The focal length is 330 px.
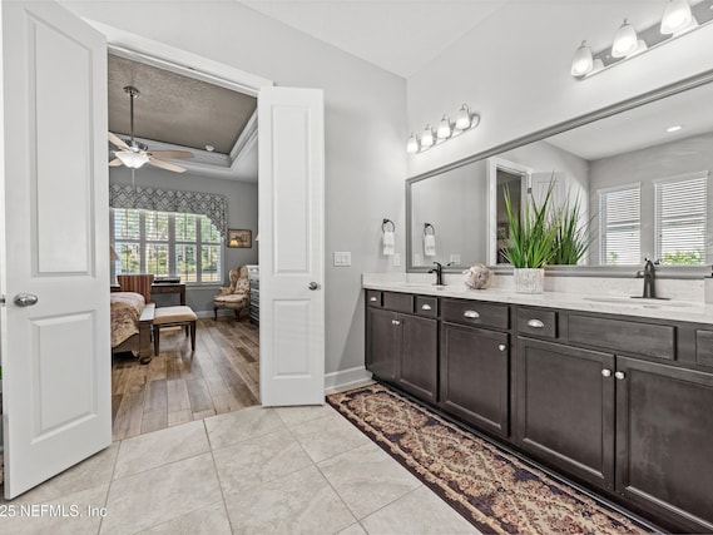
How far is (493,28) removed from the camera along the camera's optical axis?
238 centimetres

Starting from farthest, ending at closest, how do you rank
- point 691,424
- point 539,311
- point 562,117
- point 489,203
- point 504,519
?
point 489,203, point 562,117, point 539,311, point 504,519, point 691,424

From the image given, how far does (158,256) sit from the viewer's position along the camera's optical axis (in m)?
6.45

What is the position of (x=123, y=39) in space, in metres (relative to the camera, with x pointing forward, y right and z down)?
(2.03, -1.39, -1.37)

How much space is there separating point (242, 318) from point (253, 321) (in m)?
0.76

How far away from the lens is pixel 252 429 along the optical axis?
211 centimetres

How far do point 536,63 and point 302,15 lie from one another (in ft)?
5.67

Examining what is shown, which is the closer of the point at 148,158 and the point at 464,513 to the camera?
the point at 464,513

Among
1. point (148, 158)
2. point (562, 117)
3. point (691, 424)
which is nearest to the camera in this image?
point (691, 424)

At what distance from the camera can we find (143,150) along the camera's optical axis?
4.03 m

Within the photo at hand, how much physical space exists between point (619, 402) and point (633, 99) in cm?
152

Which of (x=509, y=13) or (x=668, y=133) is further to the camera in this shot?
(x=509, y=13)

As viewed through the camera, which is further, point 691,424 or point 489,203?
point 489,203

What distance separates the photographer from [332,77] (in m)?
2.82

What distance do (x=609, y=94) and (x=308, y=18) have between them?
2.14 m

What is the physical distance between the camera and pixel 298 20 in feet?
8.35

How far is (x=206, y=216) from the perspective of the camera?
6.80m

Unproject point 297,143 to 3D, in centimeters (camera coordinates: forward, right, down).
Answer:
(245, -43, -92)

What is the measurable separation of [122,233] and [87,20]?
16.3 ft

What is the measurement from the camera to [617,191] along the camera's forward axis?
1.71 metres

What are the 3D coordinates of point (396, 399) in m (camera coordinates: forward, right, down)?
(2.51, 0.31, 1.01)

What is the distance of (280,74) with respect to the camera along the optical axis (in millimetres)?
2586

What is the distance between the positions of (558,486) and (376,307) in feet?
5.46
